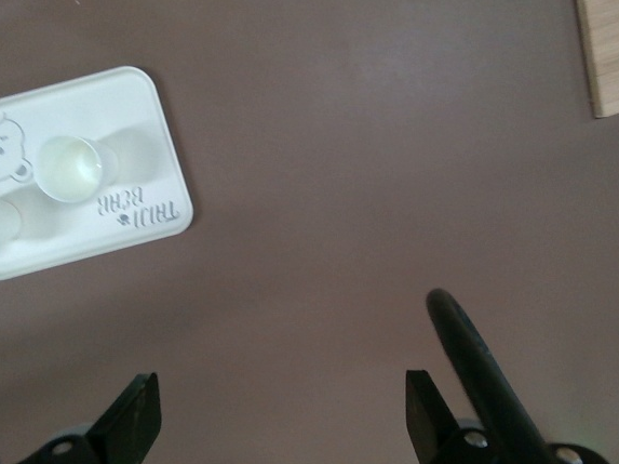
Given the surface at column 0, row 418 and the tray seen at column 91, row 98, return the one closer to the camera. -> The tray seen at column 91, row 98.
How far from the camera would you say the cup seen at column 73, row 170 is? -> Around 52.1 cm.
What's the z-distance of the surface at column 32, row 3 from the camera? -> Around 50.5 cm.
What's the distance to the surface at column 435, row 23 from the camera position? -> Around 52.8 cm.
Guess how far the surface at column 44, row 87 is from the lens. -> Around 52.3 cm.
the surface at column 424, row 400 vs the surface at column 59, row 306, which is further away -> The surface at column 59, row 306.
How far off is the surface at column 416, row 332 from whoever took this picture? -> Around 61.7 cm.
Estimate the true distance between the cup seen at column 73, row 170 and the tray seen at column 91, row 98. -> Around 9.5 cm.
